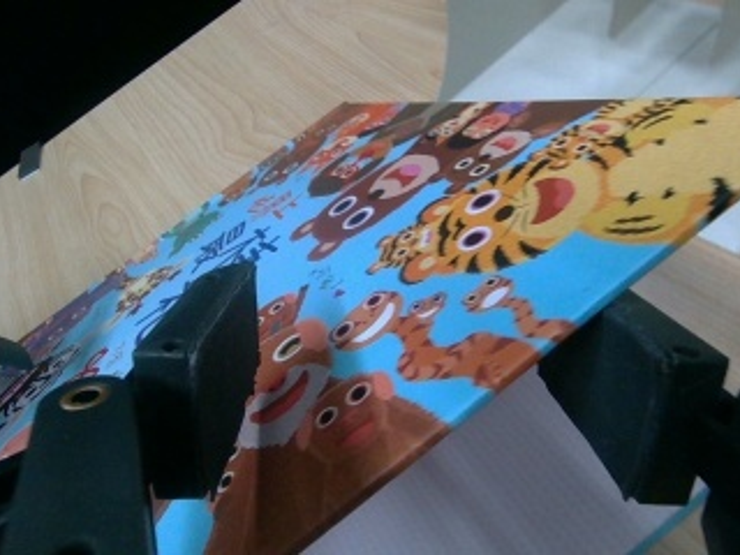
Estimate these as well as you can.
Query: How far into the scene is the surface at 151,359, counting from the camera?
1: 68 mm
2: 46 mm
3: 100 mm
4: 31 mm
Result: 1
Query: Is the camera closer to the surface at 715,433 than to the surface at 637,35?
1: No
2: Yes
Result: 2
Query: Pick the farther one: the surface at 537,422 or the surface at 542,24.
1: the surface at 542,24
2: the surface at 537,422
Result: 1
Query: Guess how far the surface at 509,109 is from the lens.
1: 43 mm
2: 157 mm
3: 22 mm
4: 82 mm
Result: 2
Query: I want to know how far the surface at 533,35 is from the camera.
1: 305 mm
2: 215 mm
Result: 1
